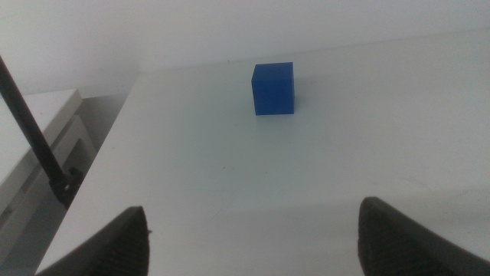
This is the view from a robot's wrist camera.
<question>left or right for the dark pole
Tell me briefly.</question>
<answer>My answer: left.</answer>
<question>which way to nudge the arm for the blue cube, left or right
Tell me briefly.</question>
<answer>Should be right.</answer>
<question>Estimate how far from the lens the dark pole is. [cm] Tell me briefly.</question>
<answer>41.0 centimeters from the camera.</answer>
<question>In the approach direction, what's the distance between the fingertips and the blue cube? [cm] Tell me briefly.</question>
<answer>About 30.2 centimeters along the axis.</answer>
